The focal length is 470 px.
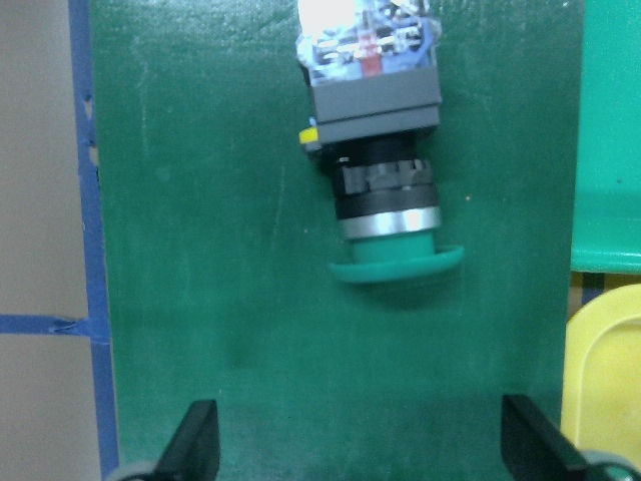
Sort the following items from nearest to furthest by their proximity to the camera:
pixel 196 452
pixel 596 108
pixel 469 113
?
pixel 196 452, pixel 469 113, pixel 596 108

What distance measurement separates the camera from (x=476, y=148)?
144 millimetres

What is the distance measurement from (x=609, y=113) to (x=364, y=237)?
0.497 ft

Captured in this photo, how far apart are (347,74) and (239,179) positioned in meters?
0.049

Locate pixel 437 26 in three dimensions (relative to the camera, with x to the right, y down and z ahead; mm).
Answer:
(32, -60, 130)

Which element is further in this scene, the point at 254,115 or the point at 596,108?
the point at 596,108

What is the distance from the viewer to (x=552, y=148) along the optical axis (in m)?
0.143

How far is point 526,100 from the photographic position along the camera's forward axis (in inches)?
5.57

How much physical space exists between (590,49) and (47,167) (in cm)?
25.6

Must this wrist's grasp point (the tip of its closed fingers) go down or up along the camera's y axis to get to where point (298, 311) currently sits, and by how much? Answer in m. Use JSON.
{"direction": "up", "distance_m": 0.035}

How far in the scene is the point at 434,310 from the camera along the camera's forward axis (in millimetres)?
151

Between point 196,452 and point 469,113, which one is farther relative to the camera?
point 469,113

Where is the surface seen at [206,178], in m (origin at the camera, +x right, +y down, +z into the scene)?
(-0.037, -0.020, 0.148)

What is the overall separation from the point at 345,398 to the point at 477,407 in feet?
0.144

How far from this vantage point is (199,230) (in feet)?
0.491

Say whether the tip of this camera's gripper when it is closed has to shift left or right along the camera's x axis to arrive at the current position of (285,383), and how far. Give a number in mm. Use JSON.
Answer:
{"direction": "left", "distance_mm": 24}

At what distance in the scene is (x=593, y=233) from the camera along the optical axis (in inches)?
7.92

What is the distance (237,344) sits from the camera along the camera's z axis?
0.506 ft

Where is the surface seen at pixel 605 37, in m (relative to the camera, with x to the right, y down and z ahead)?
(0.125, -0.090, 0.204)

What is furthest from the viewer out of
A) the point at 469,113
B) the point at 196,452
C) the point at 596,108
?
the point at 596,108

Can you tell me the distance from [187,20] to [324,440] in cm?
14.2

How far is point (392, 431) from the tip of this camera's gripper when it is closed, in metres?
0.014

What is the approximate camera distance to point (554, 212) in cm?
14.5

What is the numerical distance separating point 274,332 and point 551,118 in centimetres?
10.9

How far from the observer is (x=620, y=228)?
206 millimetres

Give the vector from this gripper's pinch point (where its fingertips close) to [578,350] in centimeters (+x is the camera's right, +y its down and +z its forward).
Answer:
(9.4, -1.2, 3.2)
